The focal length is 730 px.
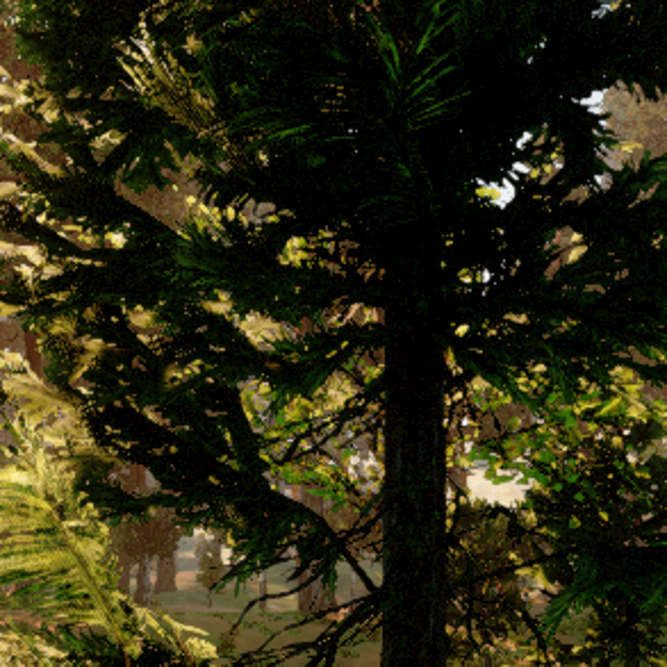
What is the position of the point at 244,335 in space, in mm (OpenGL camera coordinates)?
(-765, -54, -6102)

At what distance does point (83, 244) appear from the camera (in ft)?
131

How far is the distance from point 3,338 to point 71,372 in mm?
57179

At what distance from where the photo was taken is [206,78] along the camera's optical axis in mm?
2802

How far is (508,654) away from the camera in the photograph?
26.0 metres

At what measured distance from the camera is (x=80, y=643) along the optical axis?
1.89m

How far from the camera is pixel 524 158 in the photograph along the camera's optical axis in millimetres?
3223

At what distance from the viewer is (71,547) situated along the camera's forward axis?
101 centimetres

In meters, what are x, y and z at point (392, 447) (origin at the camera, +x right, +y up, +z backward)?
(0.37, -0.78, -4.79)

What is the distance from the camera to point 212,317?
6022 mm

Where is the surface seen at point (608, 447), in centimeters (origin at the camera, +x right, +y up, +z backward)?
(561, -245, -1531)

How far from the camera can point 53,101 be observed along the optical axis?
16.5 feet

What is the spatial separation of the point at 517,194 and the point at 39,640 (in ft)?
48.7

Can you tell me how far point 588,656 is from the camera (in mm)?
15360
